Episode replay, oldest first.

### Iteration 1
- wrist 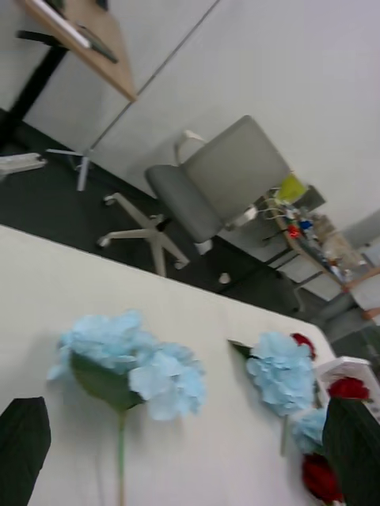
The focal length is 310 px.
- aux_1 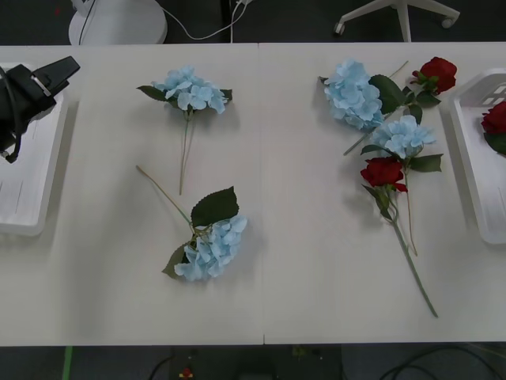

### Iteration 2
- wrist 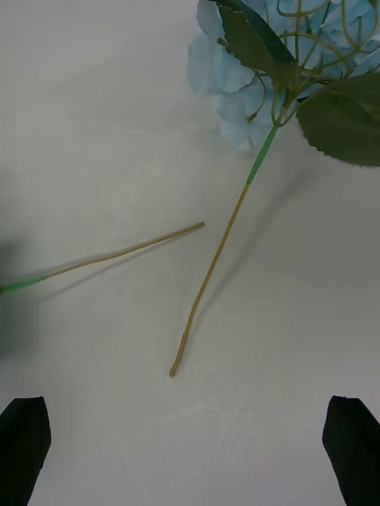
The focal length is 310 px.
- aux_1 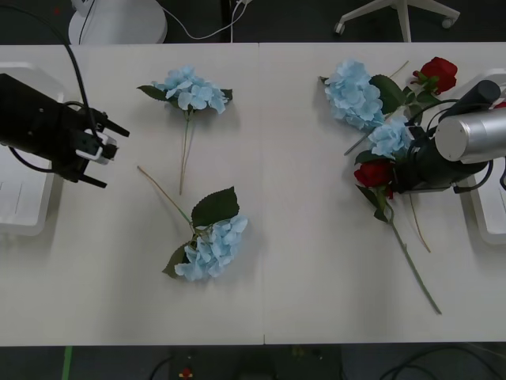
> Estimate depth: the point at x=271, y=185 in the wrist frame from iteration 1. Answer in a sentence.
In camera coordinates, the point at x=271, y=185 in the wrist frame from iteration 1 has a depth of 1.8 metres.
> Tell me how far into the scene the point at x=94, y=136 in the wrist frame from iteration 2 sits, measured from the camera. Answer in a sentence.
The point at x=94, y=136 in the wrist frame from iteration 2 has a depth from the camera of 0.3 metres.
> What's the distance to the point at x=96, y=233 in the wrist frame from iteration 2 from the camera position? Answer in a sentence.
From the look of it, the point at x=96, y=233 in the wrist frame from iteration 2 is 0.3 metres from the camera.
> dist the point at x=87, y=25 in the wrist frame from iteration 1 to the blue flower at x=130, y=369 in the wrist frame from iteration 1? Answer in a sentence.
Taking depth into account, the point at x=87, y=25 in the wrist frame from iteration 1 and the blue flower at x=130, y=369 in the wrist frame from iteration 1 are 1.1 metres apart.
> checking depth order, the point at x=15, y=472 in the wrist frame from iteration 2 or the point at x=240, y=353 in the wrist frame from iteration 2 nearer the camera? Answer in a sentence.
Comparing the point at x=15, y=472 in the wrist frame from iteration 2 and the point at x=240, y=353 in the wrist frame from iteration 2, the smaller distance from the camera belongs to the point at x=15, y=472 in the wrist frame from iteration 2.
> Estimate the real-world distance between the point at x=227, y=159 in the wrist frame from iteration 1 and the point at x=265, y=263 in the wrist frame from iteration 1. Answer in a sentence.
The segment joining the point at x=227, y=159 in the wrist frame from iteration 1 and the point at x=265, y=263 in the wrist frame from iteration 1 has a length of 0.8 metres.
